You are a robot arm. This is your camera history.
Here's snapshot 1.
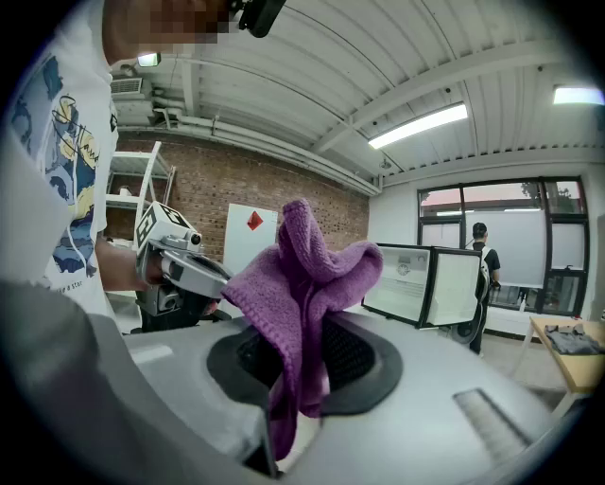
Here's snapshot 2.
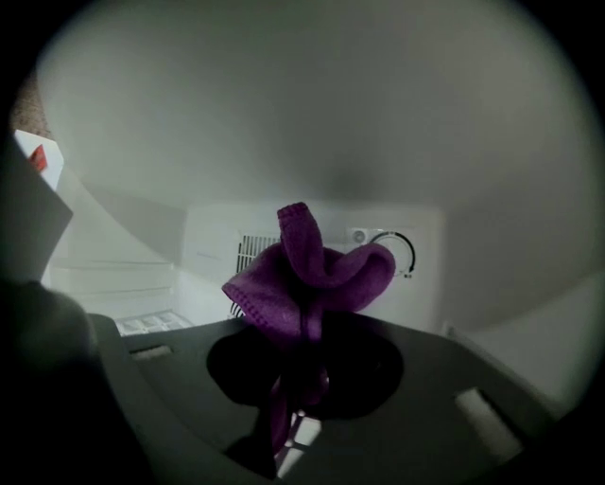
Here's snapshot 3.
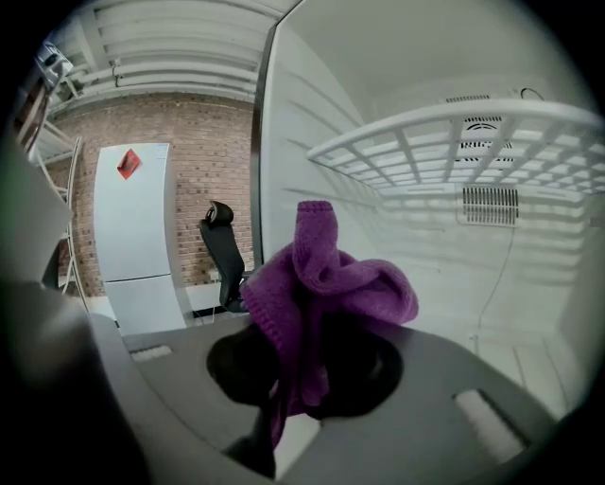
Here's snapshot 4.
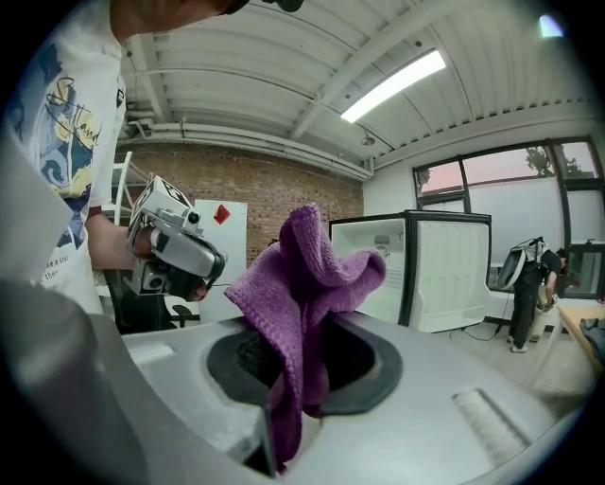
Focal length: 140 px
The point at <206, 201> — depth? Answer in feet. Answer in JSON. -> {"estimate_ft": 3.4}
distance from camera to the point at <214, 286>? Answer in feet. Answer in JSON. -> {"estimate_ft": 3.5}
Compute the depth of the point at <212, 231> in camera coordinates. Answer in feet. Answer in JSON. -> {"estimate_ft": 3.5}
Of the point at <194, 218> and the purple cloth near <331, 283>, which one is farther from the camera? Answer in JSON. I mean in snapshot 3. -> {"estimate": "point at <194, 218>"}
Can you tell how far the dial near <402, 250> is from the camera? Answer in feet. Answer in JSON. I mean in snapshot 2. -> {"estimate_ft": 0.3}
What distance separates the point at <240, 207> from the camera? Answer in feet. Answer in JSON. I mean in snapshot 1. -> {"estimate_ft": 3.8}
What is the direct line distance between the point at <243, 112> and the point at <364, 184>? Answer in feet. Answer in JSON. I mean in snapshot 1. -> {"estimate_ft": 7.1}
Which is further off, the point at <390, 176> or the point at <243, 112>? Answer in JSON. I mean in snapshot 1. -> {"estimate": "point at <390, 176>"}
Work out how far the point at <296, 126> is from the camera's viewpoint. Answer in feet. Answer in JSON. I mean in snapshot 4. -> {"estimate_ft": 5.0}
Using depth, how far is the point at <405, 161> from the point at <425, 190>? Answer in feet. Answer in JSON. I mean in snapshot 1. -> {"estimate_ft": 2.4}
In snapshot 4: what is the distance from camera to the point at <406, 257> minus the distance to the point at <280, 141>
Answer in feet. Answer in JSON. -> {"estimate_ft": -3.8}
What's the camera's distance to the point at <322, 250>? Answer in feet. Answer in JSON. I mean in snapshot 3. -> {"estimate_ft": 0.3}
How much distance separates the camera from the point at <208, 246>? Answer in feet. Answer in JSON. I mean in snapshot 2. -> {"estimate_ft": 0.5}
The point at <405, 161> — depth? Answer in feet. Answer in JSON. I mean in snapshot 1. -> {"estimate_ft": 6.2}
